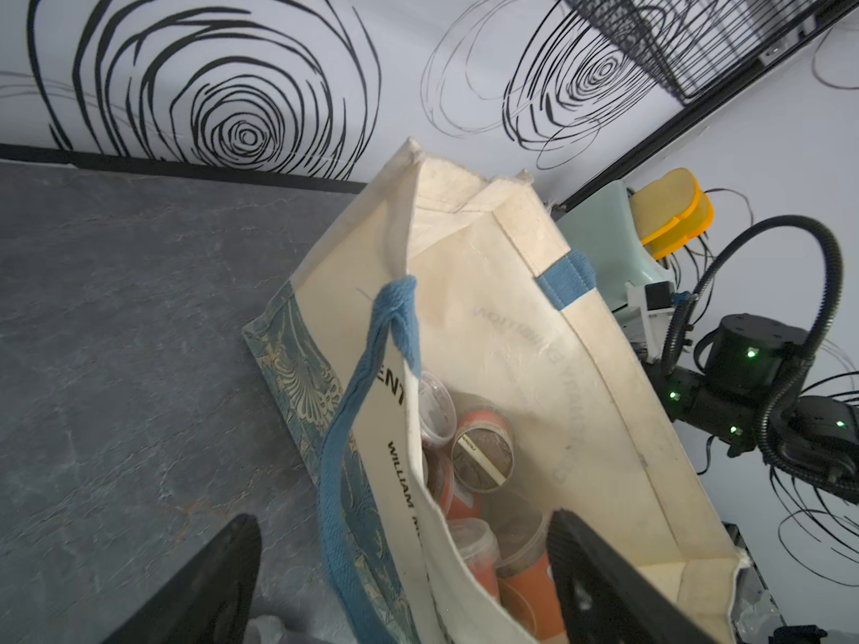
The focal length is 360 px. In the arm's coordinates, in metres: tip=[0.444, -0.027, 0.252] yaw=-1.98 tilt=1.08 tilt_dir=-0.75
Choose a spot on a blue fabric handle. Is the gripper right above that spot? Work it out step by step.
Blue fabric handle: at (394, 318)
Going straight down, the gripper lands at: (234, 537)
Offset right in the picture ≈ 0.003 m
Offset up in the picture ≈ 0.068 m
Picture right, in the arm's axes = (cos(yaw), sin(yaw)) = (cos(-1.98), sin(-1.98)) = (-0.398, -0.917)
Picture up, in the arm's axes = (-sin(yaw), cos(yaw)) = (0.917, -0.398)
Move = offset right × picture right + offset up × picture up = 0.003 × (-0.398, -0.917) + 0.068 × (0.917, -0.398) = (0.061, -0.030) m
Goal = tip + move = (0.444, -0.027) + (0.061, -0.030) = (0.505, -0.057) m
Distance to move = √(0.061² + (-0.030)²) = 0.068 m
Lined up (within 0.02 m)? 0.068 ≥ 0.02, so no
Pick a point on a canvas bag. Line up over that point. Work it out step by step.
Canvas bag: at (520, 338)
Going straight down, the gripper lands at: (234, 537)
Offset right in the picture ≈ 0.192 m
Offset up in the picture ≈ 0.151 m
Picture right, in the arm's axes = (cos(yaw), sin(yaw)) = (cos(-1.98), sin(-1.98)) = (-0.398, -0.917)
Picture up, in the arm's axes = (-sin(yaw), cos(yaw)) = (0.917, -0.398)
Move = offset right × picture right + offset up × picture up = 0.192 × (-0.398, -0.917) + 0.151 × (0.917, -0.398) = (0.062, -0.236) m
Goal = tip + move = (0.444, -0.027) + (0.062, -0.236) = (0.506, -0.263) m
Distance to move = √(0.062² + (-0.236)²) = 0.244 m
Lined up to begin with (within 0.02 m)? 0.244 ≥ 0.02, so no
